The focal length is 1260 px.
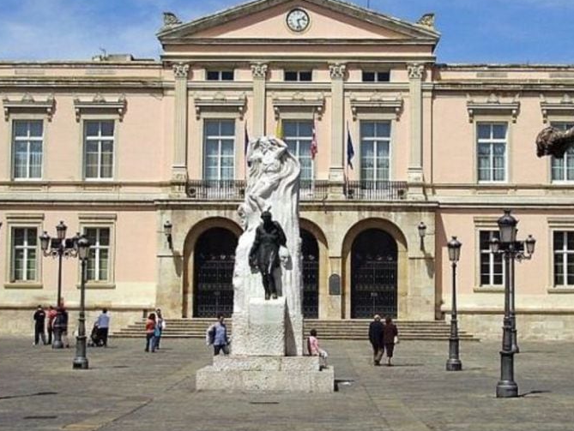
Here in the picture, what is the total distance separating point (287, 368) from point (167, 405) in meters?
3.99

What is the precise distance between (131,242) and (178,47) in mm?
8918

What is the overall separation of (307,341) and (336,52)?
27.1 metres

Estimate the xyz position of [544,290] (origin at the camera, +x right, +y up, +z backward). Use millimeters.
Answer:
(11291, -3278, -55121)

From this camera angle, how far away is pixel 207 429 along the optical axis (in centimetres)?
1901

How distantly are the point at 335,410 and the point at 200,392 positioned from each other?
16.0 feet

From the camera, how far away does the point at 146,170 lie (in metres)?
56.5

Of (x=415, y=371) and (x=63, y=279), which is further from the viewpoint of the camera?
(x=63, y=279)

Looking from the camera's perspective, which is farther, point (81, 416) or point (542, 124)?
point (542, 124)

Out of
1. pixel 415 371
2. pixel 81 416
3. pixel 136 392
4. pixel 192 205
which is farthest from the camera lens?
pixel 192 205

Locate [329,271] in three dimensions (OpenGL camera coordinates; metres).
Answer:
(1.84, -2.39, -54.25)

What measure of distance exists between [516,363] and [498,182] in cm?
1884

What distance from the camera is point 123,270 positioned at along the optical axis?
56.1 meters

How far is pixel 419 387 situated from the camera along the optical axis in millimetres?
27949

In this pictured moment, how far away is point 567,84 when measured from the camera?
55535mm

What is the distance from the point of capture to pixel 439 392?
26.8 metres

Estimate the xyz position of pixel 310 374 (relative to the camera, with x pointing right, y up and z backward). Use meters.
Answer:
(0.49, -3.33, -26.61)

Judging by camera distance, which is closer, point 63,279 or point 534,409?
point 534,409

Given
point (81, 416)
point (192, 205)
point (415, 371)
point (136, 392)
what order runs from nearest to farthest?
1. point (81, 416)
2. point (136, 392)
3. point (415, 371)
4. point (192, 205)

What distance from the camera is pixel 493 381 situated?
30.2 m

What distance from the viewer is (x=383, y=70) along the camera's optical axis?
183 ft

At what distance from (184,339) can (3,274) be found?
9.70m

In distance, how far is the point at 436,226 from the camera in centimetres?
5523
